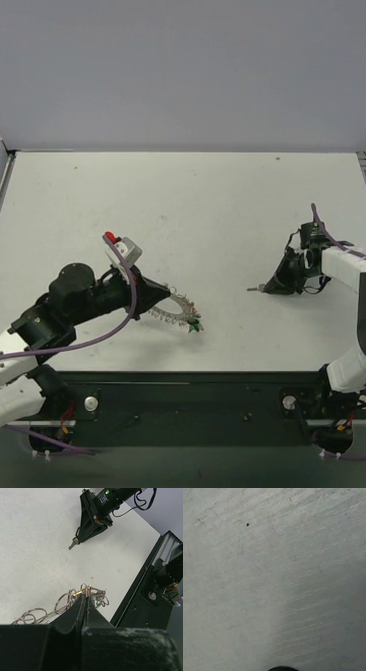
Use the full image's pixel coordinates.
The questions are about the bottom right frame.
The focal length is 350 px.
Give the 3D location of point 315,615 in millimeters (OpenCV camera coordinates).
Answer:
(12, 11, 111)

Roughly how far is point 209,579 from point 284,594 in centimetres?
2.7

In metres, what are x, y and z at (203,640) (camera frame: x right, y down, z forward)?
(-0.027, 0.023, 0.133)

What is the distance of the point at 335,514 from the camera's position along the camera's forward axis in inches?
3.82

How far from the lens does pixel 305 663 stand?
119 millimetres

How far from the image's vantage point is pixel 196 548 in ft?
0.386

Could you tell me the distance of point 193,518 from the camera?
0.114 meters

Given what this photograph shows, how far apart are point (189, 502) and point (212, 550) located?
0.057ft

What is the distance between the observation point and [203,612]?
12.7 centimetres

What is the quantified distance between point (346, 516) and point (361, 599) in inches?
0.96

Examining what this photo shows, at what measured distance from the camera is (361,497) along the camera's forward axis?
93 millimetres

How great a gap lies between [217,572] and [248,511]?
25mm

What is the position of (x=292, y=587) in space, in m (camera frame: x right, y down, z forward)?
(0.005, 0.003, 0.110)

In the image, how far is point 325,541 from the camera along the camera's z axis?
101mm

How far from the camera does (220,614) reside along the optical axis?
4.93 inches

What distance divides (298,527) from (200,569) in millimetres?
39

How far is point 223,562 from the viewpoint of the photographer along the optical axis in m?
0.116

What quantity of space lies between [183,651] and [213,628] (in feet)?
0.069
